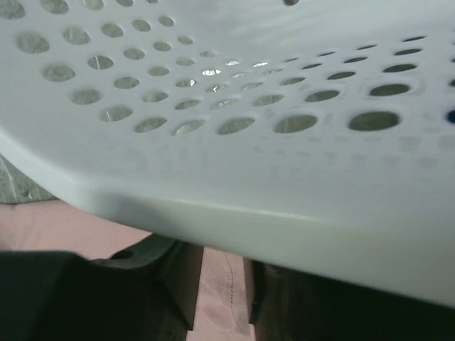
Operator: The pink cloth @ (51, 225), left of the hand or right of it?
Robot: left
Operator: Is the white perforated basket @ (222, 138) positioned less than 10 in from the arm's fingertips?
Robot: yes
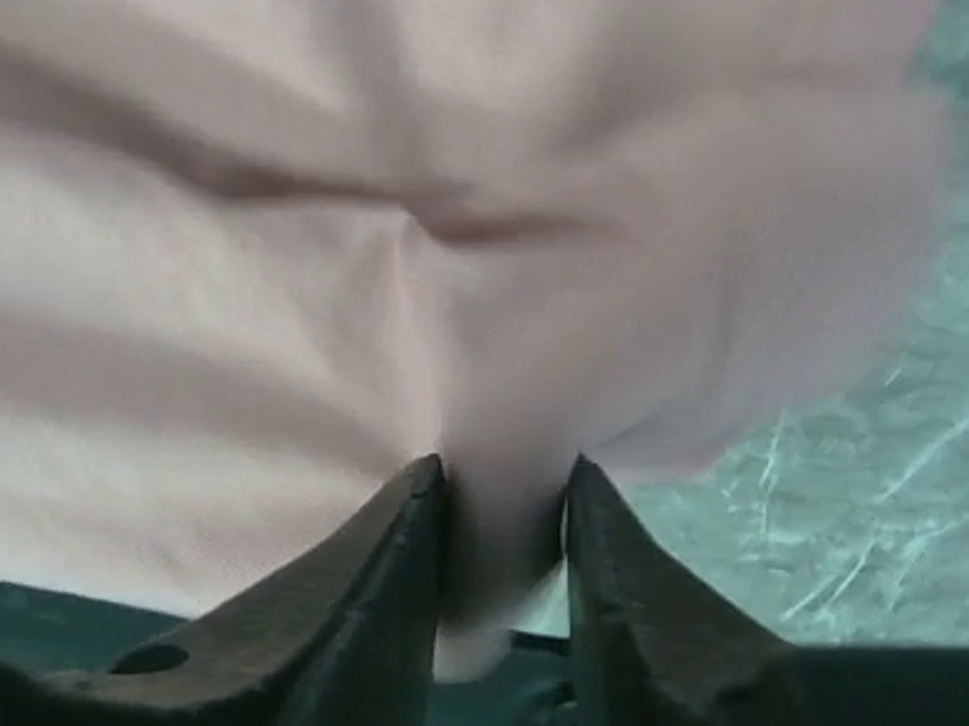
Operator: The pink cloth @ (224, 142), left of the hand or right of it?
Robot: left
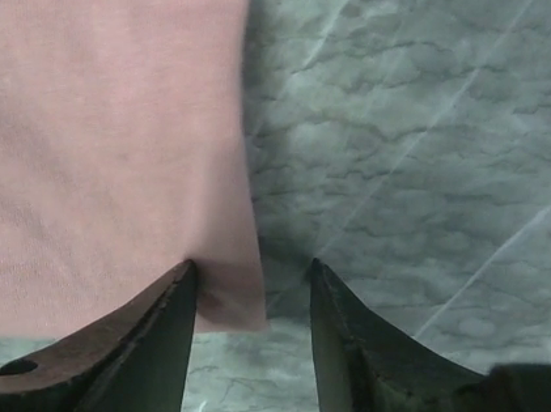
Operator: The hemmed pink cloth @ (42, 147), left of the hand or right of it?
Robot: left
